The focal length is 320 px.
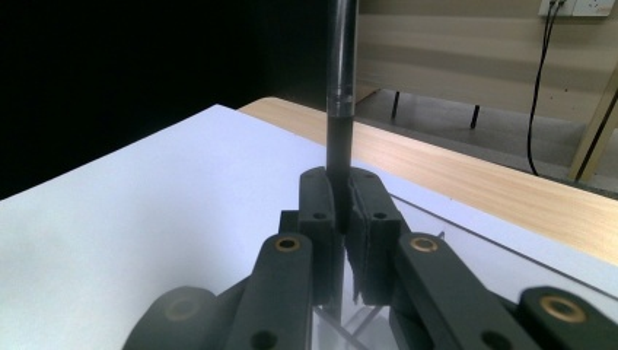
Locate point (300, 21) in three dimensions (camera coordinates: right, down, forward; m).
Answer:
(-0.025, -0.500, 1.034)

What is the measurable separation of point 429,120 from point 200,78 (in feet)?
4.276

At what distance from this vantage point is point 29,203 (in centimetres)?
35.7

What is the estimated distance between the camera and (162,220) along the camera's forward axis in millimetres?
301

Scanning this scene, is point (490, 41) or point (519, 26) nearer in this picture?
point (519, 26)

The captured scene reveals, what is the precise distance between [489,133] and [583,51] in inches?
23.27

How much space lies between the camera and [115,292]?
0.786 feet

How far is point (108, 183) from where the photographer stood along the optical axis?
0.369 metres

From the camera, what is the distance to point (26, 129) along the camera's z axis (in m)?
0.592

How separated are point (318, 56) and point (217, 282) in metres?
1.056

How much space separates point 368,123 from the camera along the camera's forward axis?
1793mm

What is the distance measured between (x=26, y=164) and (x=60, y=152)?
0.186 ft

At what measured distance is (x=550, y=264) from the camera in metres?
0.209

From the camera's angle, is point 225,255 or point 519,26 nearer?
point 225,255

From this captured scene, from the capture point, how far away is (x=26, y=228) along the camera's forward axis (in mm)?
320

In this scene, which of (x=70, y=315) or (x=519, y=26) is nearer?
(x=70, y=315)

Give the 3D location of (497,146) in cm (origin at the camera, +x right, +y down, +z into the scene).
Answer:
(86.5, -12.5, 144.1)
